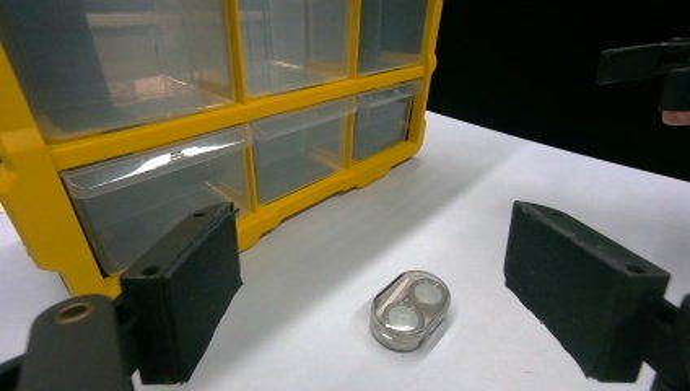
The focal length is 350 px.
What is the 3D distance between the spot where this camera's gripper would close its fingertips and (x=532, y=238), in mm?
46

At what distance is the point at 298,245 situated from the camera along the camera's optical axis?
0.31 m

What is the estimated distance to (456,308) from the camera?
25.7 cm

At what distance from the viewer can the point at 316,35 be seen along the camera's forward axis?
0.29 meters

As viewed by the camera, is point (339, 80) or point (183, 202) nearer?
point (183, 202)

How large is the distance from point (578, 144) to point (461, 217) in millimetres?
514

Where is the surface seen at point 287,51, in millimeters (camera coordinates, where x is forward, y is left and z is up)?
(276, 45, 113)

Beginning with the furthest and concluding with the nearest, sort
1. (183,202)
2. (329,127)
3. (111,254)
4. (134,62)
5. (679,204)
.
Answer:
(679,204), (329,127), (183,202), (111,254), (134,62)

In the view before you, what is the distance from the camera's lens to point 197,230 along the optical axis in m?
0.08

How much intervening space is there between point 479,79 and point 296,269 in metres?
0.71

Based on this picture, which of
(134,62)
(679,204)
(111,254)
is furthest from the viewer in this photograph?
(679,204)

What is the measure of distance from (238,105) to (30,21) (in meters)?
0.12

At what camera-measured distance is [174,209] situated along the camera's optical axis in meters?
0.25

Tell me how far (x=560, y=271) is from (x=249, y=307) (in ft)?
0.71

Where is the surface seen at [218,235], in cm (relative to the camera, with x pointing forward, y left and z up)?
(8.4, 3.0, -0.9)

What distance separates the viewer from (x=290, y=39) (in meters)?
0.27

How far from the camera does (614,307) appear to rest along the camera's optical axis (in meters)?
0.07

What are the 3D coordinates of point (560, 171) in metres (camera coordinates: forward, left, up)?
(0.463, -0.284, 0.032)

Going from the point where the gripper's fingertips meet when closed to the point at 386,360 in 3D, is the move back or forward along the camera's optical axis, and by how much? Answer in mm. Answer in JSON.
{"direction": "forward", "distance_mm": 106}

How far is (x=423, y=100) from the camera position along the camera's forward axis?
1.401ft

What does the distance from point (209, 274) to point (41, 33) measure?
17.0 centimetres

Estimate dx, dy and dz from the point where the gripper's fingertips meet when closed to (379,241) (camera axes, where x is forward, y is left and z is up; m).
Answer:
(0.206, -0.022, -0.034)

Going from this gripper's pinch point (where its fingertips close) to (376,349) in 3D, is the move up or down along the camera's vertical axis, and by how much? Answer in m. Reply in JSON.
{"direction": "down", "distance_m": 0.091}

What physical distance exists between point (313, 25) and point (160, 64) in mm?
128

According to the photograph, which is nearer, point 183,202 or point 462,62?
point 183,202

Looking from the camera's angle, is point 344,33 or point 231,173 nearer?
point 231,173

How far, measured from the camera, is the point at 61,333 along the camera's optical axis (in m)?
0.06
